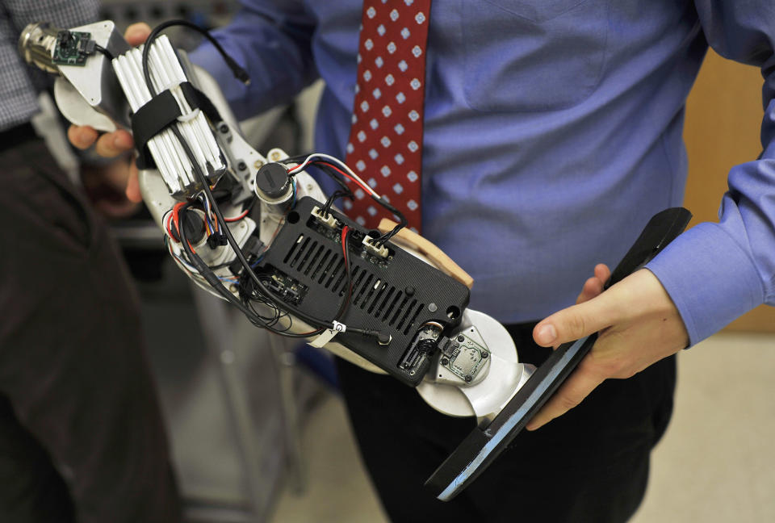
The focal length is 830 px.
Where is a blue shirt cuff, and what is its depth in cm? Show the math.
Pixel: (707, 279)
Edge pixels: (683, 234), (730, 321)
Size in pixels = √((730 − 683)² + (321 − 234)²) = 99 px
True size ≈ 8.0 cm
Depth = focal length × true size ÷ size in pixels = 830 × 8.0 ÷ 99 = 67.1 cm
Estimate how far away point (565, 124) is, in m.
0.761
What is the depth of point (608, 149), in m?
0.789
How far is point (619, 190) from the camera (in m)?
0.797
